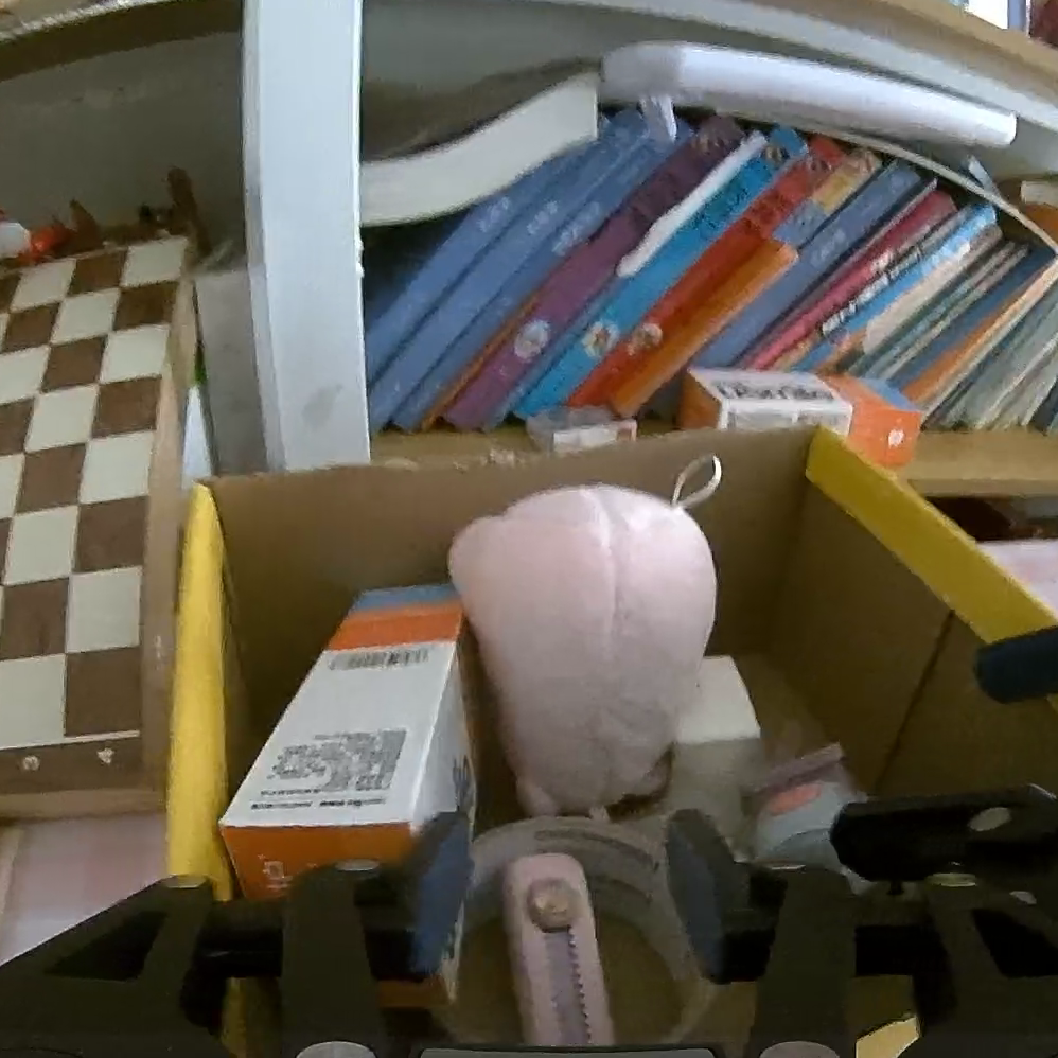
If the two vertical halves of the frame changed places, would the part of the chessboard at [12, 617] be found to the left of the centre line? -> no
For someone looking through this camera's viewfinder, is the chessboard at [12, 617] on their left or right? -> left
